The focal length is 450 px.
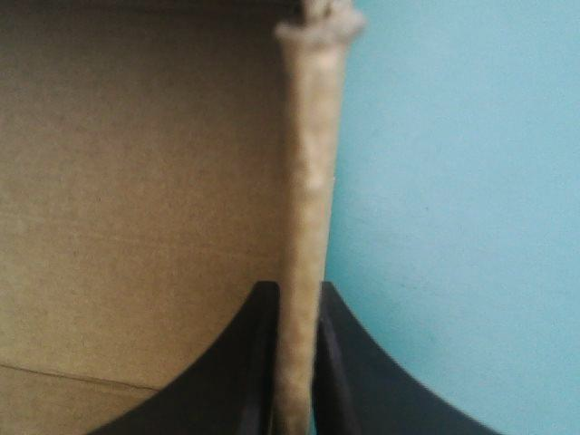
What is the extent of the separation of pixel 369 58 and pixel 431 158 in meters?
0.063

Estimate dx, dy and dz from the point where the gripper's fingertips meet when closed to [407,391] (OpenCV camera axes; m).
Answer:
(0.017, -0.001, -0.050)

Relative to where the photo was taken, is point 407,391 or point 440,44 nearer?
point 407,391

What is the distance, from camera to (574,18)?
0.227 meters

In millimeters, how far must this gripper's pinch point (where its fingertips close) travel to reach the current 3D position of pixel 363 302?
100

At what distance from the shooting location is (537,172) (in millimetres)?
216

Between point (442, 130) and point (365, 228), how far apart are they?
0.206 feet

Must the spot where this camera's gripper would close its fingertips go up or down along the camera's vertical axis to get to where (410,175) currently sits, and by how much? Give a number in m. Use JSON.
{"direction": "up", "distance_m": 0.043}

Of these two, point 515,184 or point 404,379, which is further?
point 515,184

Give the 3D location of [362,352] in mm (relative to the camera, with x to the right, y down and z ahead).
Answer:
(14, 29, 84)

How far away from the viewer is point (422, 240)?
0.216m

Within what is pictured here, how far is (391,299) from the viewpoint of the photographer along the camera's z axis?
0.213m

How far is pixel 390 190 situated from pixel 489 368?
9.2cm

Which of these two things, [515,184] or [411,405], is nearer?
[411,405]

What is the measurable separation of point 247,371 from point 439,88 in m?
0.192

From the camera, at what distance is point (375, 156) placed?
22.7cm

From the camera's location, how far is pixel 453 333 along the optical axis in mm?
207

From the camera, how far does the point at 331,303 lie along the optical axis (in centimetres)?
10.5

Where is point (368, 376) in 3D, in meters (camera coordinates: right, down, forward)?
(0.013, 0.030, 0.076)

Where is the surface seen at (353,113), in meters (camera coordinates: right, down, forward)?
(0.034, -0.043, 0.232)

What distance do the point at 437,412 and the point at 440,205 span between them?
0.163 metres

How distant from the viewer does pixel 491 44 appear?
0.229 metres

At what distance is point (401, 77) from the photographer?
0.766ft

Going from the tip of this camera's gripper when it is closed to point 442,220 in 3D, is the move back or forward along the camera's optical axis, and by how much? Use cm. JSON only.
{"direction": "forward", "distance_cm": 9.4}
